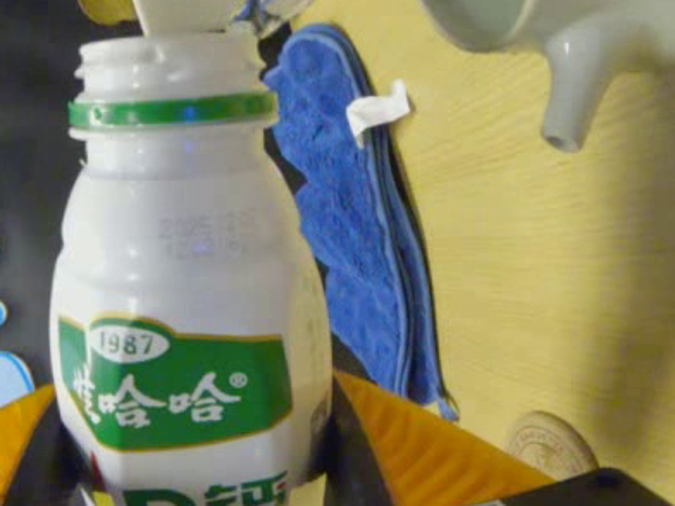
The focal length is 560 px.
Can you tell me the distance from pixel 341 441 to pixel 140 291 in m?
0.062

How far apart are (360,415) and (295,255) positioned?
0.052m

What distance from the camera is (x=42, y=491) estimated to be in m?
0.089

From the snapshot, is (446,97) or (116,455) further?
(446,97)

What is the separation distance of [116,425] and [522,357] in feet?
0.891

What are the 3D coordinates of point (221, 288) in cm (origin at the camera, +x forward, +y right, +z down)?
(9.1, -1.9, 0.7)

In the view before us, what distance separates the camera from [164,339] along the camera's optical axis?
0.089 meters

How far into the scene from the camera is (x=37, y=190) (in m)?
0.478

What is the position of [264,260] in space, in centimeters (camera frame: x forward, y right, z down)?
(9.6, -1.3, 0.2)

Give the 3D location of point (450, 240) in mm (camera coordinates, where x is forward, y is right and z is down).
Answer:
(370, 77, -8)

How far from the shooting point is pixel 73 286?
0.091m

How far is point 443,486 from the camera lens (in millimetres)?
99

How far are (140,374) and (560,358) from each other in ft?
0.814

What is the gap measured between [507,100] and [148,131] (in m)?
0.232

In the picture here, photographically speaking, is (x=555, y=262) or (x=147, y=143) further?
(x=555, y=262)

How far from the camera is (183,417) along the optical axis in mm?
93

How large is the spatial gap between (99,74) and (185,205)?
0.099ft

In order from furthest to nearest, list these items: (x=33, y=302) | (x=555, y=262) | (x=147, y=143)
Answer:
(x=33, y=302) → (x=555, y=262) → (x=147, y=143)

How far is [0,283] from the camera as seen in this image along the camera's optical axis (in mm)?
478

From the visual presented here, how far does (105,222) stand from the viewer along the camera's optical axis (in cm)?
8.8

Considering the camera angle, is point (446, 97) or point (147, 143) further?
point (446, 97)

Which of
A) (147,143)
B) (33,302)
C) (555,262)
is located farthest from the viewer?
(33,302)

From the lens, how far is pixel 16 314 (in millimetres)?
483
